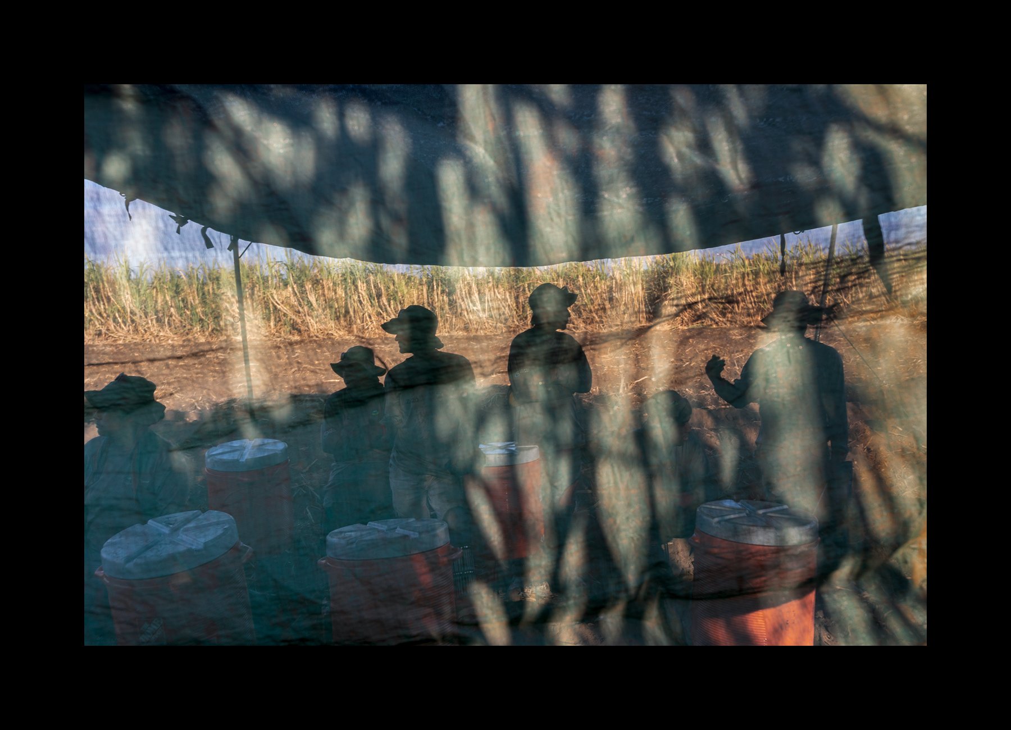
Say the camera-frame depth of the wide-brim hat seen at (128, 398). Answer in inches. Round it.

81

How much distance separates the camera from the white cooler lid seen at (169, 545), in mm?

2032

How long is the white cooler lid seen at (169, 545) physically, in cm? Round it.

45

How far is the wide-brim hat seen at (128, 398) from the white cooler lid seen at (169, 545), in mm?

502

